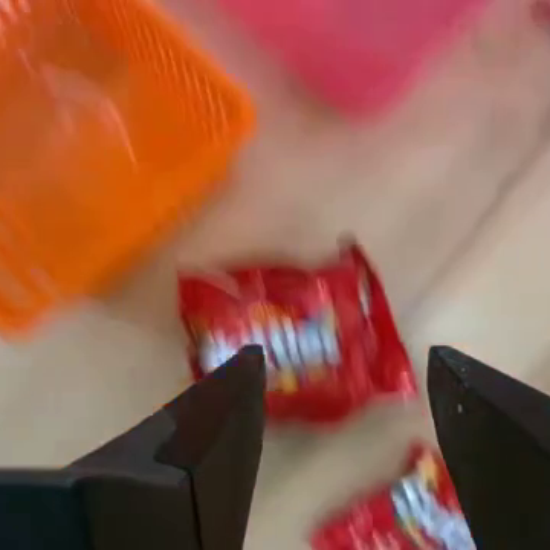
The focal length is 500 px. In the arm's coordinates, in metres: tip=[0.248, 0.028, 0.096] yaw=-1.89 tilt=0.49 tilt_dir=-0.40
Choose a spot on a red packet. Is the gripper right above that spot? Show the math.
Red packet: at (292, 332)
Where the gripper would land: (322, 360)
Offset right in the image: about -0.011 m
Offset up in the image: about 0.011 m
Image right, in the arm's axes = (cos(yaw), sin(yaw)) = (cos(-1.89), sin(-1.89)) = (-0.314, -0.949)
Image up, in the arm's axes = (-sin(yaw), cos(yaw)) = (0.949, -0.314)
Move = offset right * image right + offset up * image up = -0.011 * (-0.314, -0.949) + 0.011 * (0.949, -0.314) = (0.014, 0.007) m
Goal = tip + move = (0.248, 0.028) + (0.014, 0.007) = (0.262, 0.035) m
Distance to move = sqrt(0.014^2 + 0.007^2) = 0.016 m
Lined up (within 0.02 m)? 0.016 < 0.02, so yes
